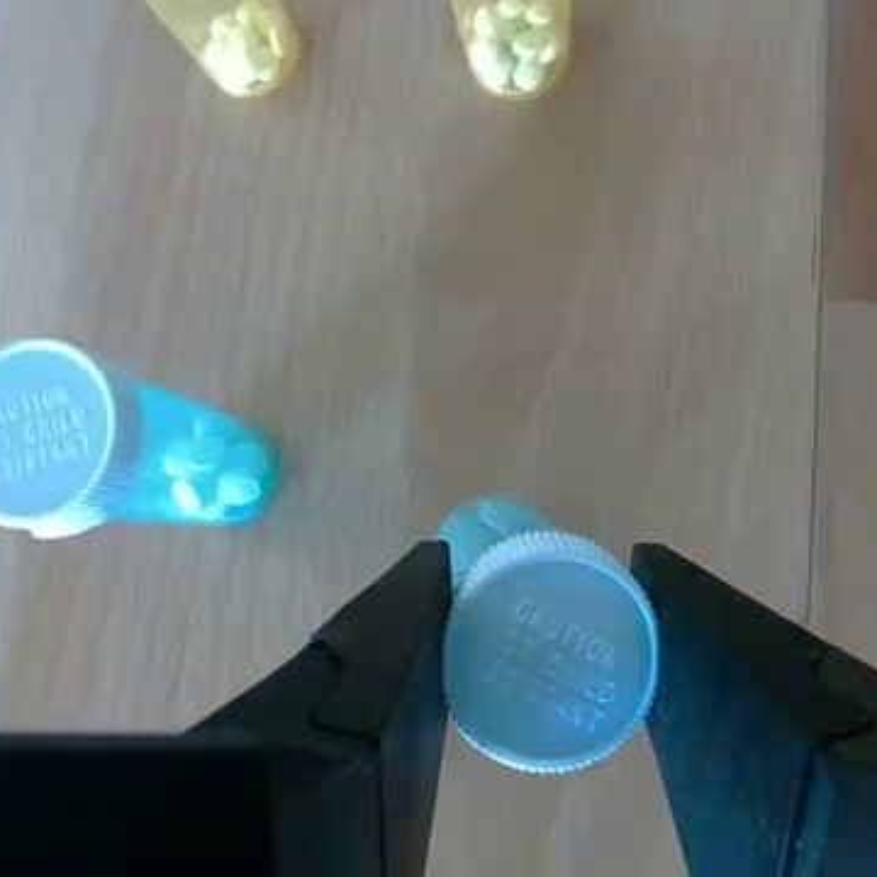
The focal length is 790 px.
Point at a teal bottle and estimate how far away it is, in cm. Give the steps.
Location: (544, 663)
Endpoints: (548, 523), (552, 772)
Size in the image = √((552 - 548)² + (772 - 523)²) = 249 px
Actual size ≈ 2.7 cm
Depth = focal length · actual size / size in the image = 790 · 2.7 / 249 = 8.6 cm
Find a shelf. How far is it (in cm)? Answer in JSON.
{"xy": [378, 317], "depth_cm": 16.5}
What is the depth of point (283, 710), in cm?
6.2
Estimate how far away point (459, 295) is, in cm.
16.3
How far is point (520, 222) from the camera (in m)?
0.16
